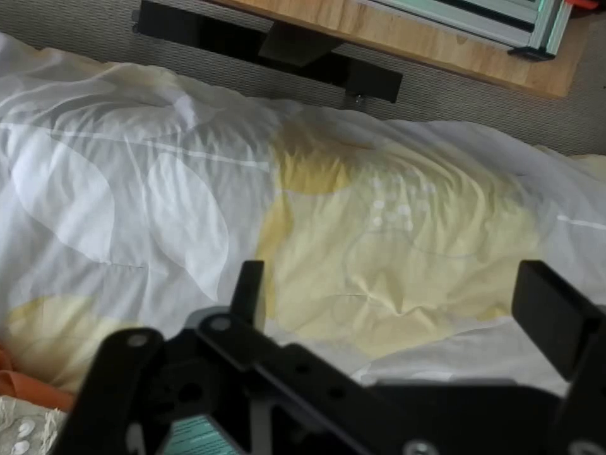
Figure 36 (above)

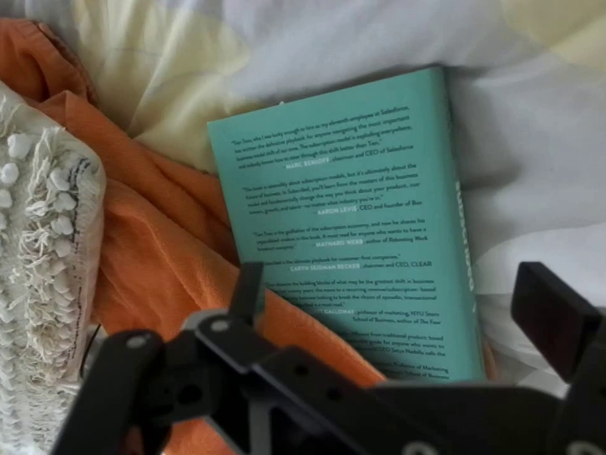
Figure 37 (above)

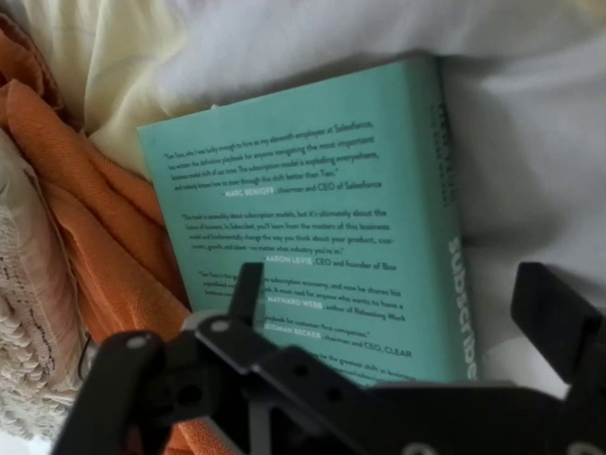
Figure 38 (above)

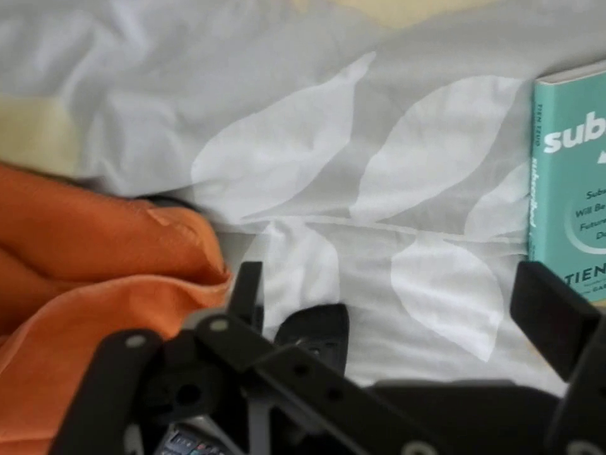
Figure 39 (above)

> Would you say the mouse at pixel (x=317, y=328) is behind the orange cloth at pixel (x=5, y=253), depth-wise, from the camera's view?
yes
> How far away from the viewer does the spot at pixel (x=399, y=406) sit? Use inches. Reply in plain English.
It's 3.5in away.
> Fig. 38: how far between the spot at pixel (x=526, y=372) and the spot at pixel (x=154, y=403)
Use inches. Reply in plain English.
Somewhere around 5.5in.
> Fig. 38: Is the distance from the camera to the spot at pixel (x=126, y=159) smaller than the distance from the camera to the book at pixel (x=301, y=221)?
no
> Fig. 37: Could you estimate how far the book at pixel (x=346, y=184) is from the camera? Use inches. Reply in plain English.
About 11.6in.
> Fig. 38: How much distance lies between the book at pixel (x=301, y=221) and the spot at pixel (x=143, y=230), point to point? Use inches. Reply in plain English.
That's roughly 5.5in.
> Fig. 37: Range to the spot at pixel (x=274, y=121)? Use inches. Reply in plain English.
12.0in or so.
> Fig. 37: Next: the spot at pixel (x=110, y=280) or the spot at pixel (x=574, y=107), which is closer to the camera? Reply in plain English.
Should be the spot at pixel (x=574, y=107).
